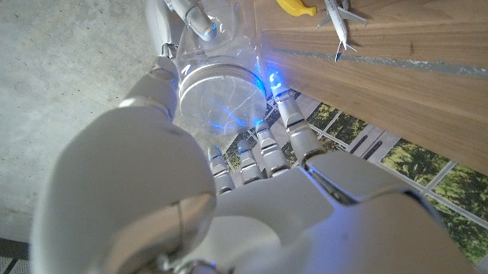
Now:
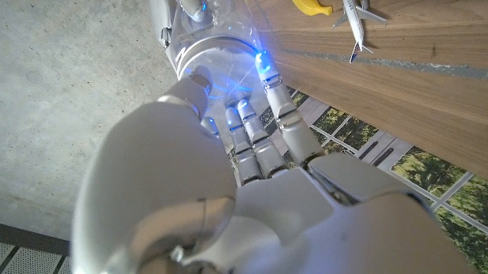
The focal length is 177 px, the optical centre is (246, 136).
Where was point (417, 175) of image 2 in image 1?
[404, 166]
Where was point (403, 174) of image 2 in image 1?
[392, 166]
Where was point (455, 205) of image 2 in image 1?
[440, 193]
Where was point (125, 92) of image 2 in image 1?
[117, 98]
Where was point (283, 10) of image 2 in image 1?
[270, 11]
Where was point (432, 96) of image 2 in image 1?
[414, 91]
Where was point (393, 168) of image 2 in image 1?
[382, 161]
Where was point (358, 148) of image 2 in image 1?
[349, 143]
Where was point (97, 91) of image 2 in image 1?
[88, 98]
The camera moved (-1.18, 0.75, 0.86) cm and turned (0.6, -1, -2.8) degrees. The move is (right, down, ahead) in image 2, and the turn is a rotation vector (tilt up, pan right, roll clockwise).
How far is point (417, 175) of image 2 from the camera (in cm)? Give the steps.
Match in image 1: (404, 166)
Lens distortion: small
Without the rotation = (404, 166) rotated by (-0.6, 1, 2.8) degrees = (408, 176)
Shift in x = 408 − 417 = -9 px, too small to triangulate
Depth ≈ 44.4 cm
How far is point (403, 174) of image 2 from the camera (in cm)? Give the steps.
Match in image 1: (392, 166)
Lens distortion: small
Without the rotation = (392, 166) rotated by (-0.6, 1, 2.8) degrees = (396, 176)
Shift in x = 396 − 403 = -7 px, too small to triangulate
Depth ≈ 46.2 cm
